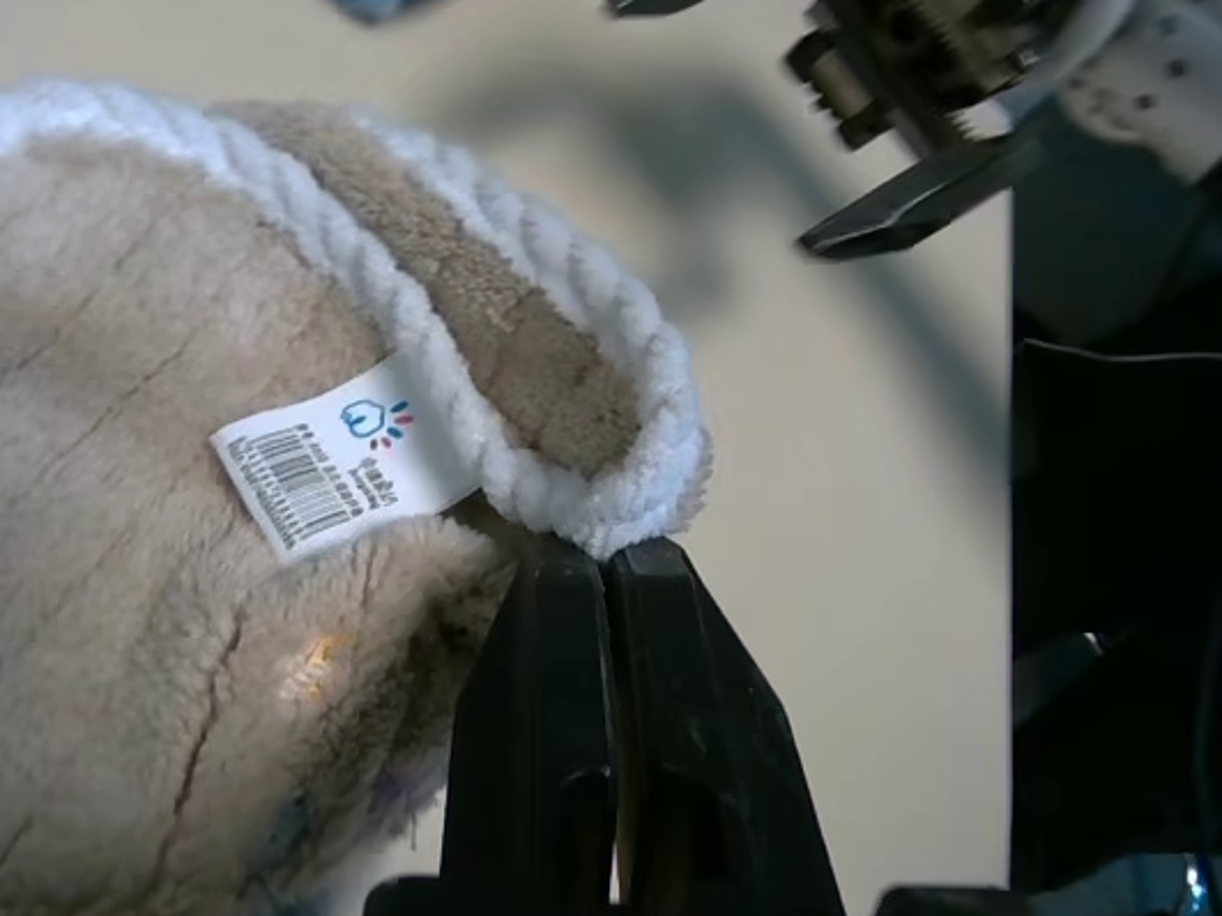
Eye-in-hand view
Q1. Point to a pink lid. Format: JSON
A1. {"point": null}

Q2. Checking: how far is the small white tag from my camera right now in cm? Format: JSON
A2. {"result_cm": 13.3}

